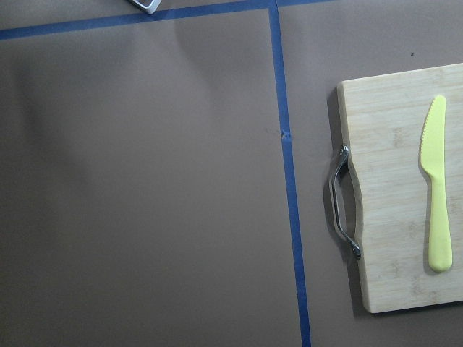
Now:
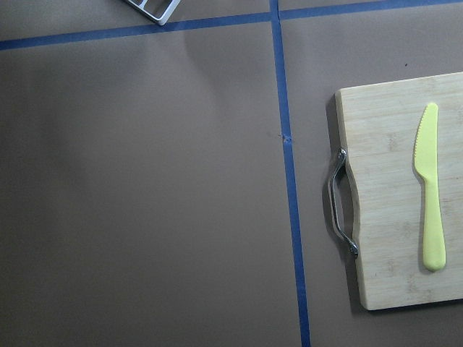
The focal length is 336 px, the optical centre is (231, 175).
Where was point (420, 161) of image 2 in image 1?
[427, 157]
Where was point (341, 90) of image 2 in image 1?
[343, 83]
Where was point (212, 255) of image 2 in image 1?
[208, 258]
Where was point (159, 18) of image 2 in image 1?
[147, 6]
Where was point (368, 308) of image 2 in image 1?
[371, 311]
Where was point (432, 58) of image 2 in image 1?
[440, 47]
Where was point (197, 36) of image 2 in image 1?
[189, 25]
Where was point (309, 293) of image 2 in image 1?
[310, 296]
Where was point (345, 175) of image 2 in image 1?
[347, 173]
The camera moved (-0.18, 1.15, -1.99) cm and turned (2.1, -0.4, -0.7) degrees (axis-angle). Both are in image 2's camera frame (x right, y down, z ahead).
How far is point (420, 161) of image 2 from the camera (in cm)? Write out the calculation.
Match in image 1: (427, 157)
Lens distortion: small
Without the rotation = (427, 157) rotated by (-2.1, 0.4, 0.7) degrees = (430, 172)
Disparity in y = 172 - 161 = 11 px
Pixels from centre = 172 - 175 = -3 px
Depth = (focal length * move down - pixels from centre * move ahead) / disparity = (336 * 1.15 - (-3) * (-1.99)) / 11 = (386.4 - 5.97) / 11 = 380.43 / 11 = 34.6 cm
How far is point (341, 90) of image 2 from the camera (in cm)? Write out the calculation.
Match in image 1: (343, 83)
Lens distortion: small
Without the rotation = (343, 83) rotated by (-2.1, 0.4, 0.7) degrees = (346, 97)
Disparity in y = 97 - 90 = 7 px, too small to triangulate
Depth by eye: about 35.5 cm
